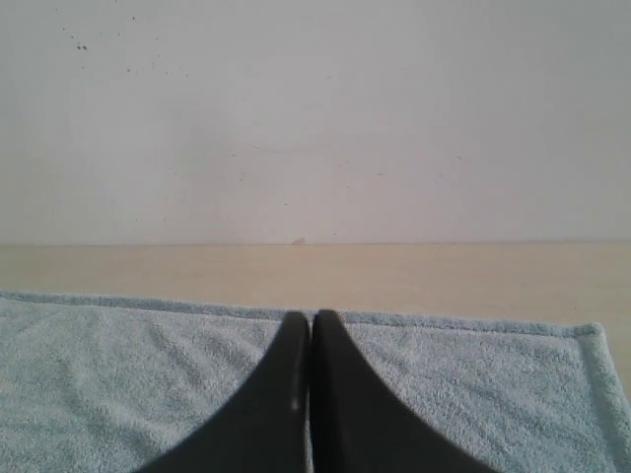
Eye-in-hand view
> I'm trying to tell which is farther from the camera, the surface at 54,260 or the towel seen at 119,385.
surface at 54,260
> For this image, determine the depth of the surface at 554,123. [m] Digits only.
0.578
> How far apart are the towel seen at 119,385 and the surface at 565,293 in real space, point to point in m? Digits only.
0.471
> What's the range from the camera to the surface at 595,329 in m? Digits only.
0.465
